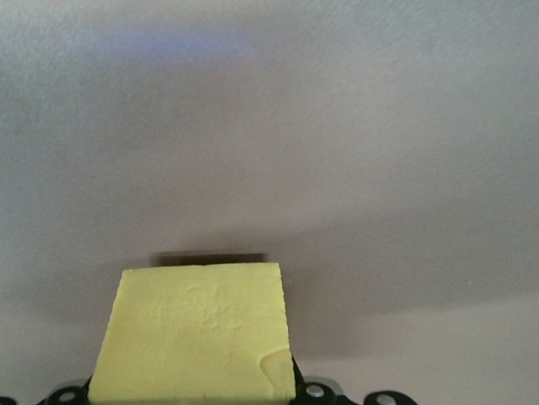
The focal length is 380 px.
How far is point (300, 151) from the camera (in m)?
0.141
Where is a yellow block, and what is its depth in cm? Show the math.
Pixel: (193, 370)
Edge pixels: (99, 356), (291, 354)
Apparent size = sqrt((291 - 99)^2 + (356 - 354)^2) = 192 px
True size: about 6.0 cm
Distance from the camera = focal length * true size / apparent size = 380 * 6.0 / 192 = 11.9 cm
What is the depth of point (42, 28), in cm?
12.6
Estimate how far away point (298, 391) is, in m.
0.112
